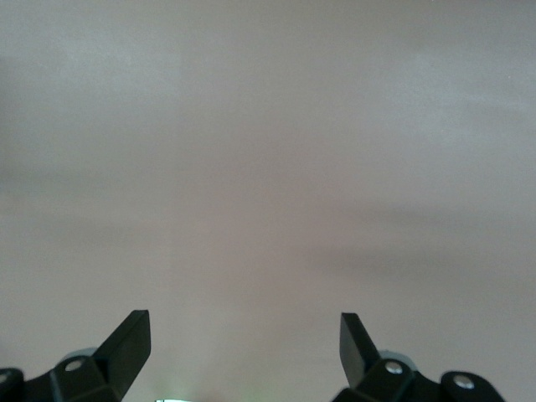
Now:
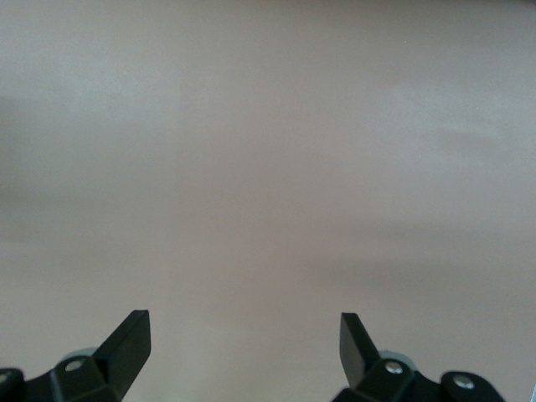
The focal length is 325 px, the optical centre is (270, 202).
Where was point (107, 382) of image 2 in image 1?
on the gripper
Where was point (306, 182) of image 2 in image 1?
[318, 156]
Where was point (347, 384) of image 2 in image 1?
on the gripper
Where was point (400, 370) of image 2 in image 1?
on the gripper
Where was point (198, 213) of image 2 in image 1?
[202, 190]
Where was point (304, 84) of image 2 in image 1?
[318, 47]
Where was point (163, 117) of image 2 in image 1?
[163, 84]
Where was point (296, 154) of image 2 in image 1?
[307, 126]
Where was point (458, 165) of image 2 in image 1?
[484, 140]
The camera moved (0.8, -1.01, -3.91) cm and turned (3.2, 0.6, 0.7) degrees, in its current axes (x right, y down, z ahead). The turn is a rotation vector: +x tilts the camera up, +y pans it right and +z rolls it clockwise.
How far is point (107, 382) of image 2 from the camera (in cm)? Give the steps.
Match in image 1: it moves with the camera, so can't triangulate
Depth by eye ≈ 11.4 cm
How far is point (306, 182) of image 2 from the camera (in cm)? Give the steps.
Match in image 1: (318, 156)
Lens distortion: small
Corrected for the turn = (318, 156) rotated by (-3.2, -0.6, -0.7) degrees = (314, 174)
Disparity in x = 314 - 306 = 8 px, too small to triangulate
Depth by eye ≈ 57.3 cm
